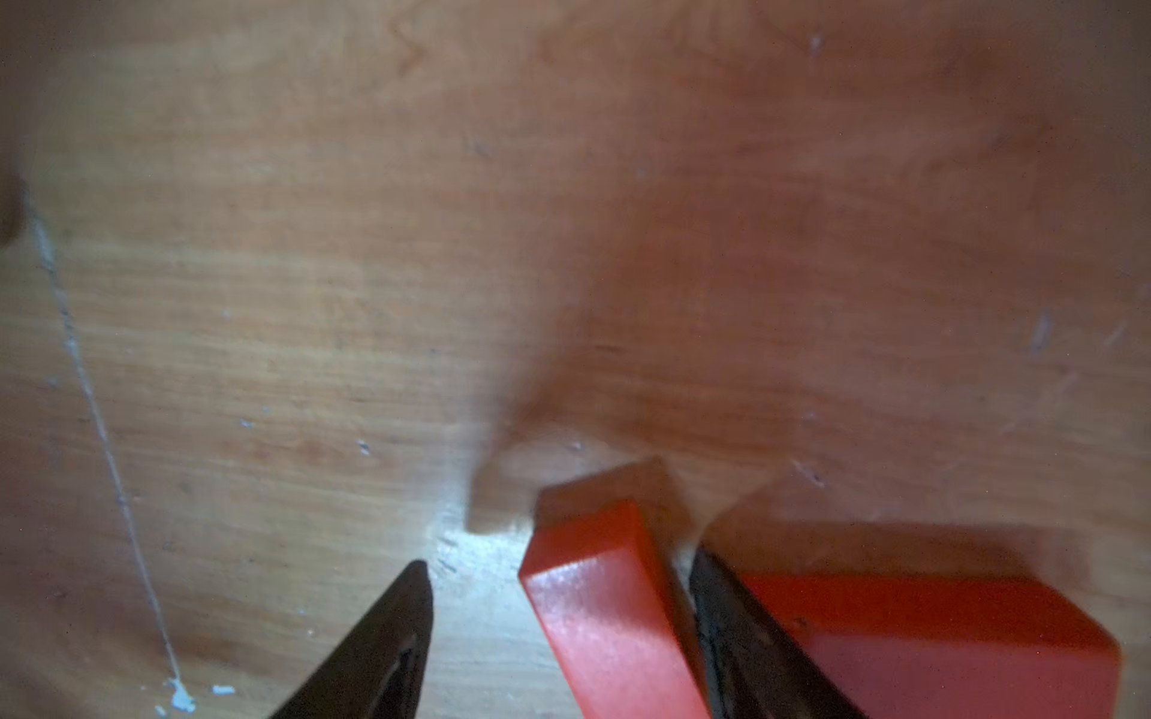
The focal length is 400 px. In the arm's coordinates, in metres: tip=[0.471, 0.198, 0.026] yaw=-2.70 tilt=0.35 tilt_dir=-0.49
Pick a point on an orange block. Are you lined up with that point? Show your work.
Orange block: at (593, 577)
Where the gripper would land: (567, 583)
Offset right in the image ~ 0.007 m
Offset up in the image ~ 0.008 m
Image right, in the arm's axes = (cos(yaw), sin(yaw)) = (cos(-2.70), sin(-2.70)) = (-0.904, -0.427)
Image up, in the arm's axes = (-sin(yaw), cos(yaw)) = (0.427, -0.904)
Move = offset right * image right + offset up * image up = 0.007 * (-0.904, -0.427) + 0.008 * (0.427, -0.904) = (-0.003, -0.010) m
Target = tip + move = (0.471, 0.198) + (-0.003, -0.010) = (0.468, 0.188) m
Distance to move = sqrt((-0.003)**2 + (-0.010)**2) = 0.010 m
Lined up (within 0.02 m)? 0.010 < 0.02, so yes
